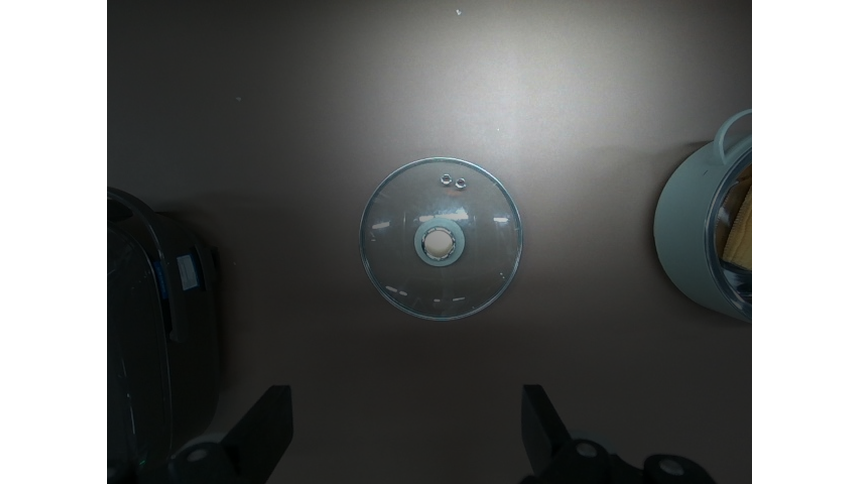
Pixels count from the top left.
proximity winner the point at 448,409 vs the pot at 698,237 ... the pot at 698,237
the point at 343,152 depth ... 56.6 centimetres
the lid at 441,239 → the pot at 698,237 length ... 30.4 centimetres
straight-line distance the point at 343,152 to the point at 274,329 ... 28.9 centimetres
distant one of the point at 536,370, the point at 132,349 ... the point at 536,370
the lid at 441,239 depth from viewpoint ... 51.7 centimetres
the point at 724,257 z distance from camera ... 47.8 centimetres
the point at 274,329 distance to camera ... 60.1 centimetres
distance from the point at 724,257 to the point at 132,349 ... 70.9 centimetres
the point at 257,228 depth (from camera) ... 58.4 centimetres
